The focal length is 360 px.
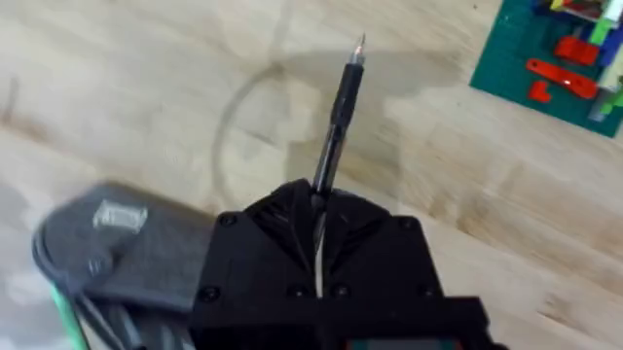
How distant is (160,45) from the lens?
31.2cm

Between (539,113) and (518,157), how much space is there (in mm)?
47

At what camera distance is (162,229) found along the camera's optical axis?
29.5cm

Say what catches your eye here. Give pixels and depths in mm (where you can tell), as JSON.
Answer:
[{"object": "black pen", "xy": [341, 108]}, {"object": "bag", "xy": [108, 244], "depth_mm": 270}]

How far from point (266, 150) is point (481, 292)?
10.81 inches

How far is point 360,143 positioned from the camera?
0.341 metres

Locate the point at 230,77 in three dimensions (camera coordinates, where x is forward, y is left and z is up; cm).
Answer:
(32.1, 7.7, 8.4)

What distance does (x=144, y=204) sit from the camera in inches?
12.62

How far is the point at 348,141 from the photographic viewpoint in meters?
0.339

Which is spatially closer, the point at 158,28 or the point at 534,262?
the point at 158,28

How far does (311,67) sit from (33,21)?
23.9cm

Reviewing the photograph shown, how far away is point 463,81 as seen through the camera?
33.4 cm

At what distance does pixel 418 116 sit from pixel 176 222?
24.1cm

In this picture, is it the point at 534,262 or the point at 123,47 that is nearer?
the point at 123,47

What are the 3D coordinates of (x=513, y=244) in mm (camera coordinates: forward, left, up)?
(373, -207, -78)

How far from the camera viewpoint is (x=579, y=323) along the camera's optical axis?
0.399 m

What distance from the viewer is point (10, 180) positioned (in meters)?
0.327

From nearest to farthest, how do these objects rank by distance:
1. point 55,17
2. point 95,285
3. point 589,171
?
point 95,285
point 55,17
point 589,171
